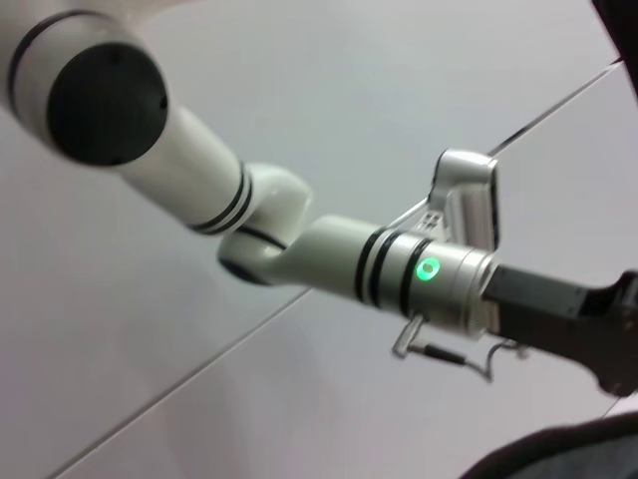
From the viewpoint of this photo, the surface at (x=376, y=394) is 63.6 cm away.
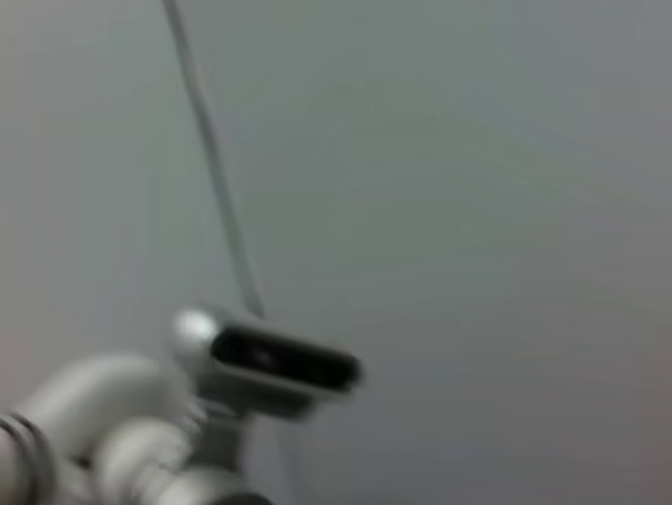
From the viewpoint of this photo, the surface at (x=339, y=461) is 65.9 cm away.
